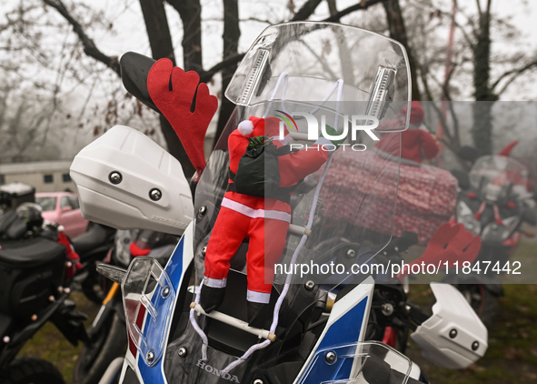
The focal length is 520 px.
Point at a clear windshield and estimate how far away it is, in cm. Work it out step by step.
Position in the image: (296, 119)
Opposite edges: (294, 281), (336, 25)
Span in pixels = √((336 - 294)² + (281 - 25)²) = 259 px
Real span ≈ 44.3 cm
Depth = focal length · real span / span in pixels = 520 · 44.3 / 259 = 88.9 cm
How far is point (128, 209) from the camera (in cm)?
94.3
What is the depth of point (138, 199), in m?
0.94
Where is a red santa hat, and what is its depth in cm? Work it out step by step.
Position in the image: (261, 127)
Opposite edges: (237, 126), (286, 129)
Span in pixels = √((286 - 237)² + (129 - 126)²) = 49 px
Real span ≈ 7.8 cm
Depth = focal length · real span / span in pixels = 520 · 7.8 / 49 = 82.8 cm
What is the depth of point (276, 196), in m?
0.79
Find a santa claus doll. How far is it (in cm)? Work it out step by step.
Position in the image: (256, 211)
Opposite edges: (216, 308), (278, 120)
Span in pixels = √((278 - 216)² + (308 - 120)²) = 198 px
Real span ≈ 29.6 cm
Depth = focal length · real span / span in pixels = 520 · 29.6 / 198 = 77.7 cm
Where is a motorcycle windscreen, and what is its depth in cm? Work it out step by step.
Position in the image: (325, 67)
Opposite edges: (242, 62), (409, 78)
Span in pixels = √((409 - 242)² + (78 - 62)²) = 168 px
Real span ≈ 30.0 cm
Depth = focal length · real span / span in pixels = 520 · 30.0 / 168 = 92.9 cm
